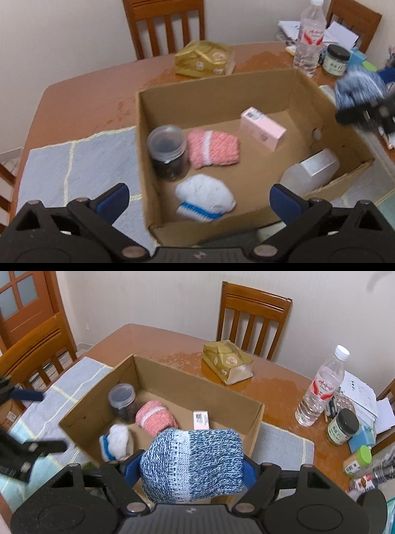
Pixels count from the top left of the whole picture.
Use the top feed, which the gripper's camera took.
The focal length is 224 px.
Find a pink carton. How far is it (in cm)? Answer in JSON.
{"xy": [263, 127], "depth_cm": 35.3}
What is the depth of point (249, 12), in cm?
104.8
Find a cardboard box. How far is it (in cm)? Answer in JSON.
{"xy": [301, 88], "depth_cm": 35.8}
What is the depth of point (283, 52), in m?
0.61
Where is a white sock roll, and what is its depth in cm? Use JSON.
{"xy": [205, 202], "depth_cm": 27.2}
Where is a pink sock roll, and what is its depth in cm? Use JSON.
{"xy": [213, 150], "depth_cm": 32.9}
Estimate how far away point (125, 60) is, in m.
1.05
